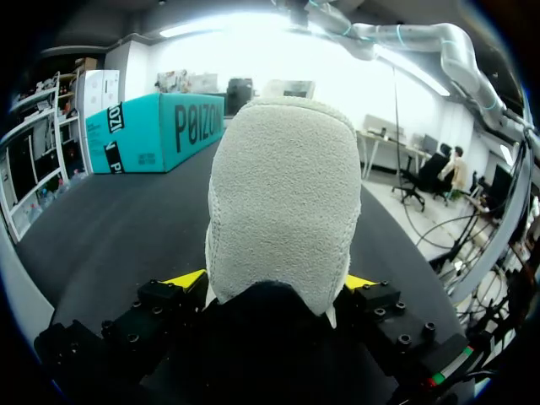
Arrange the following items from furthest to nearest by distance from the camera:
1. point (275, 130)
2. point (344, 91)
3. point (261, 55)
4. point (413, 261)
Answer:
1. point (344, 91)
2. point (261, 55)
3. point (413, 261)
4. point (275, 130)

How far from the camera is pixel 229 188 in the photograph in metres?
0.068

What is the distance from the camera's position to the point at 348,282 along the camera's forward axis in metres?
0.088

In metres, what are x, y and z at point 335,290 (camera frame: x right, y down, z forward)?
(0.030, 0.039, 0.073)

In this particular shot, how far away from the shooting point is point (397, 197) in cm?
228.4

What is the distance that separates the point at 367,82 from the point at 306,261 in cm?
371.8

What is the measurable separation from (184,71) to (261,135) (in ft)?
11.875

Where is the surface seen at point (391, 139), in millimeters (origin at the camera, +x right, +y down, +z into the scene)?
(2343, -1329, 2720)

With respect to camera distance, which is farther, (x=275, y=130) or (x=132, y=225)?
(x=132, y=225)

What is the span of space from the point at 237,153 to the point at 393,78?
13.795 ft

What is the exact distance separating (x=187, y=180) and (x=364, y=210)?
0.963 feet

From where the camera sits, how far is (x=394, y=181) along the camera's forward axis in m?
2.872

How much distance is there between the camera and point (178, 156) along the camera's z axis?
335 mm

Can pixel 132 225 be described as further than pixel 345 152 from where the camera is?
Yes

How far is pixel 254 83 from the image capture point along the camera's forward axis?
2.405 metres

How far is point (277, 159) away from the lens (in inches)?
2.56

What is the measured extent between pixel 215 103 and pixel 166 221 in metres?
0.474

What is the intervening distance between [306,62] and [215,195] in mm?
3316

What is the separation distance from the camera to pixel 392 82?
2.272 m

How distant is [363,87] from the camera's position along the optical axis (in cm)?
239.6

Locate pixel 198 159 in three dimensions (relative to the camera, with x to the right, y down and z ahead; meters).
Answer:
(-0.167, -0.110, 0.378)

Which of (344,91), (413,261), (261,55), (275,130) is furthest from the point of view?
(344,91)

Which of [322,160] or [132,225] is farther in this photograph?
[132,225]
